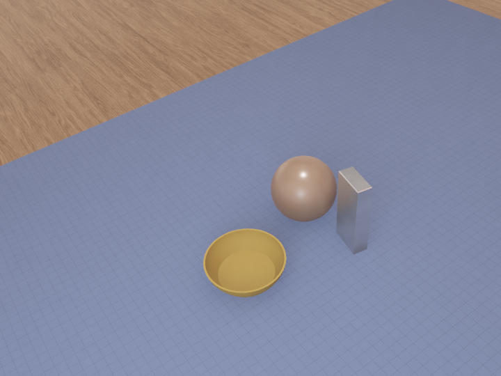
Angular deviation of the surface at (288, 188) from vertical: 39 deg
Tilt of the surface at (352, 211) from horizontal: 90 deg
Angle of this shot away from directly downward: 48 deg
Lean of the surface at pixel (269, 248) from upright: 31 deg
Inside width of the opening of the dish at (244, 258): 0.074 metres
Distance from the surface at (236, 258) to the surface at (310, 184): 0.102 metres
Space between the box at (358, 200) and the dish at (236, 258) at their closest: 0.063 metres
